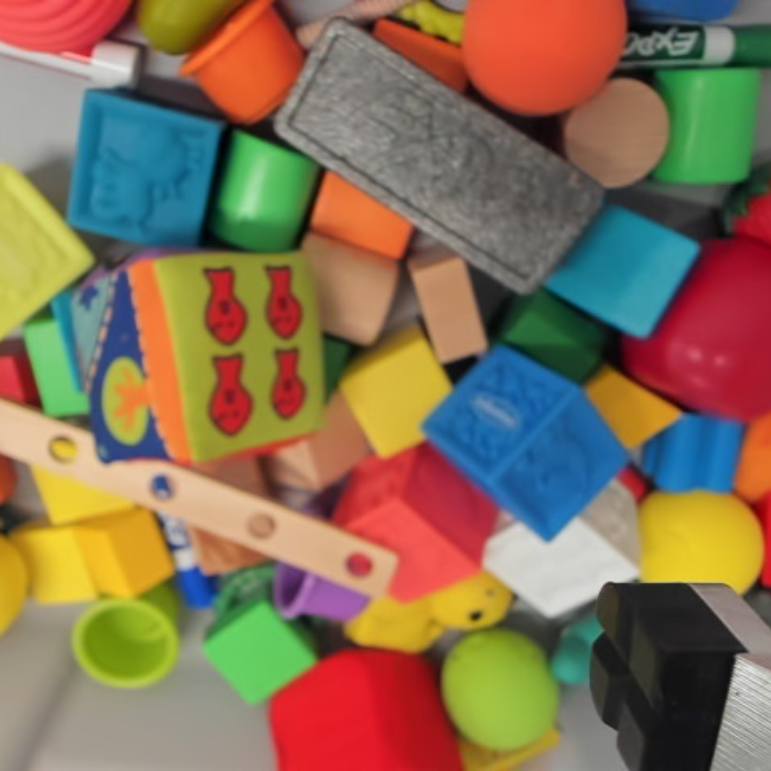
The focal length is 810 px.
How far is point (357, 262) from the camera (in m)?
0.36
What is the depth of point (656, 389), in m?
0.37
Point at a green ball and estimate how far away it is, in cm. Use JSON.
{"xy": [500, 688], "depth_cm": 42.3}
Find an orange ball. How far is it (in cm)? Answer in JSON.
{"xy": [545, 52], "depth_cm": 29.6}
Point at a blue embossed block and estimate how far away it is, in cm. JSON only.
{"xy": [526, 434], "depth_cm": 33.1}
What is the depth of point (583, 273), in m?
0.36
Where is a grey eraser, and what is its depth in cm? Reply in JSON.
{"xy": [439, 150], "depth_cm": 32.2}
